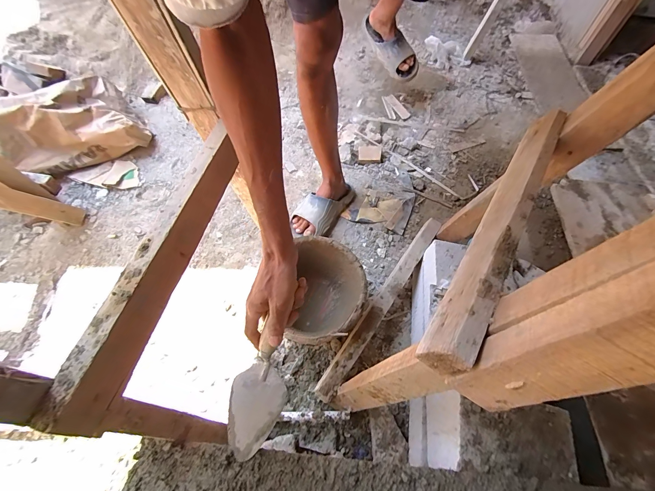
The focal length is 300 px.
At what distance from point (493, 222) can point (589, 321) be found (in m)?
0.21

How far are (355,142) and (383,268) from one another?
0.56m

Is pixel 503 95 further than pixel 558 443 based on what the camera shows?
Yes

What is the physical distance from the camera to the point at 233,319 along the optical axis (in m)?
0.80

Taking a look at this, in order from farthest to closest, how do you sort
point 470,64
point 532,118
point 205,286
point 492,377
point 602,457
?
1. point 470,64
2. point 532,118
3. point 205,286
4. point 602,457
5. point 492,377

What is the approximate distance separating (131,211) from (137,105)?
0.61 meters

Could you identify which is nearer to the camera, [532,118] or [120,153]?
[120,153]

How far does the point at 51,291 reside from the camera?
0.87m

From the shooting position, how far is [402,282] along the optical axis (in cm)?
79.3

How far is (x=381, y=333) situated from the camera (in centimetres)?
81.6

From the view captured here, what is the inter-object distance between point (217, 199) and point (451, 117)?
1217 mm

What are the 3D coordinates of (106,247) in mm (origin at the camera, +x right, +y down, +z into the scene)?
(-680, 7, 937)

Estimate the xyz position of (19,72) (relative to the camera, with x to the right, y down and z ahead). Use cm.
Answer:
(-126.9, -71.3, 125.0)

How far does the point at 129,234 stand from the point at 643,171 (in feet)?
6.06

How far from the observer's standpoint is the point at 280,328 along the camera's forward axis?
431mm

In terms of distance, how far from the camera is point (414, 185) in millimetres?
1107

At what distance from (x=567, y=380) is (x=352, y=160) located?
3.405 feet

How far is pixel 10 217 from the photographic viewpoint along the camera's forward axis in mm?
1046

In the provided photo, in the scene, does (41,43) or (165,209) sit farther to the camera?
(41,43)

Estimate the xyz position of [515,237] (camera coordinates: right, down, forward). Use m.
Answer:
(0.214, -0.009, 0.344)

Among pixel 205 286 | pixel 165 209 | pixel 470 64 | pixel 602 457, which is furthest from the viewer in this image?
pixel 470 64

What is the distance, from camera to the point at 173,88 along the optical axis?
19.03 inches

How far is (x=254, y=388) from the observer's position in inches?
18.89
